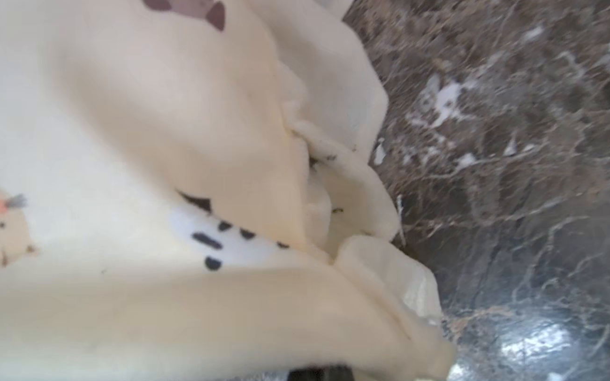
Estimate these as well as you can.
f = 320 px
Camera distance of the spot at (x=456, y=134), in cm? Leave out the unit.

17.7

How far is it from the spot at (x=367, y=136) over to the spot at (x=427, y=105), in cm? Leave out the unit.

3.9

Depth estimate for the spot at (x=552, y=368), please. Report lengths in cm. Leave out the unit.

16.1

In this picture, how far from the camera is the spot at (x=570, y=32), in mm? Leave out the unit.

159

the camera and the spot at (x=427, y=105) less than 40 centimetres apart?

Yep.

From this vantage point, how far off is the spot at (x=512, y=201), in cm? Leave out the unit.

16.8

